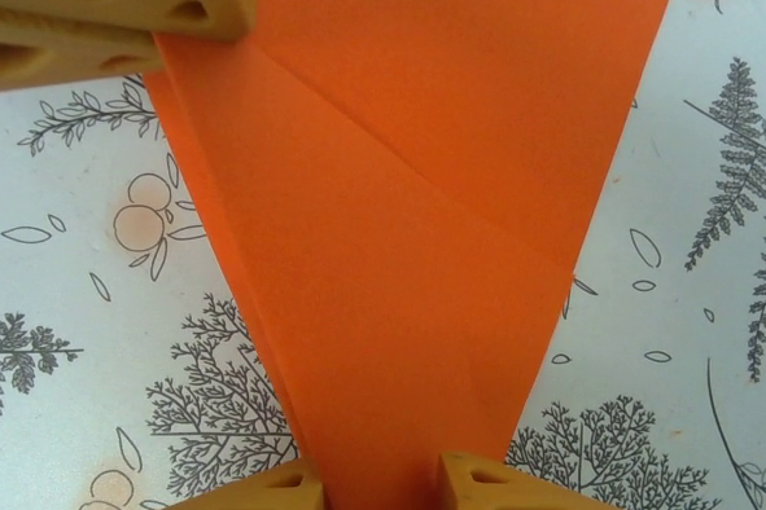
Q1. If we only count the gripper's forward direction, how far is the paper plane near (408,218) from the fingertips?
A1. About 2.2 centimeters

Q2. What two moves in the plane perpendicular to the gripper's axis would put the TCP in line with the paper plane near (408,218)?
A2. Right: 0.4 centimeters and up: 4.3 centimeters

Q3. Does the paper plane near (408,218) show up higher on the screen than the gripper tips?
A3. Yes

